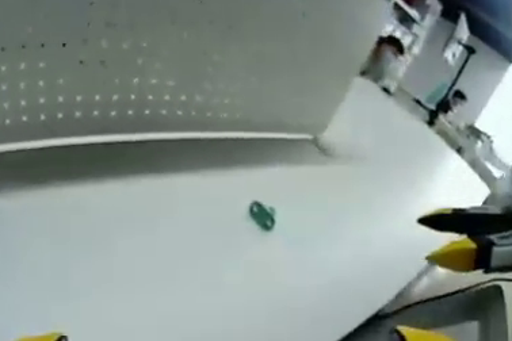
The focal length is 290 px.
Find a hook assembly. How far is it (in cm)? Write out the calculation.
Position in the image: (262, 217)
Opposite edges: (251, 203), (274, 226)
Apparent span = √((274 − 251)² + (226 − 203)²) = 33 px
True span ≈ 4.3 cm
Distance from the camera = focal length × true span / apparent span = 290 × 4.3 / 33 = 37.8 cm
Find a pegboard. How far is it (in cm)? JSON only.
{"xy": [129, 20], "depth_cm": 28.4}
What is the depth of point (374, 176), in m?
0.62
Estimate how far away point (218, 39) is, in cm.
35.9
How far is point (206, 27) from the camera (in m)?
0.34
